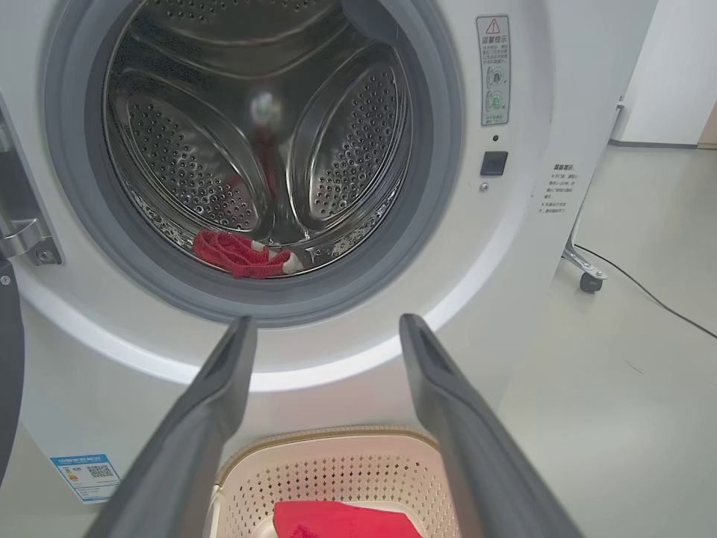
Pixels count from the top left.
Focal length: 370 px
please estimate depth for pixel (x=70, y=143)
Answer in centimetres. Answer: 24.8
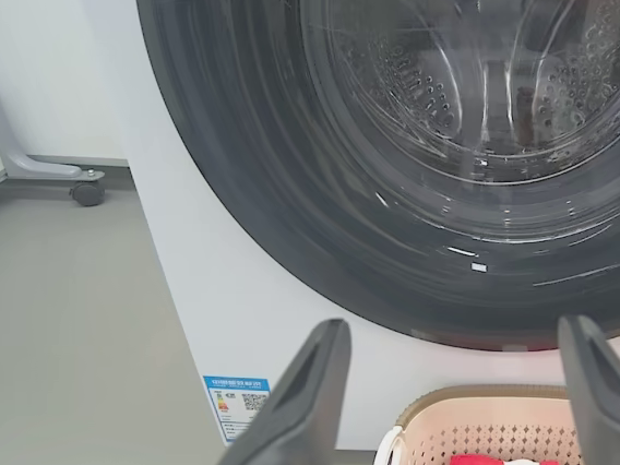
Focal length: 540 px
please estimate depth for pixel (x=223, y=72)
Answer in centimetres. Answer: 38.1
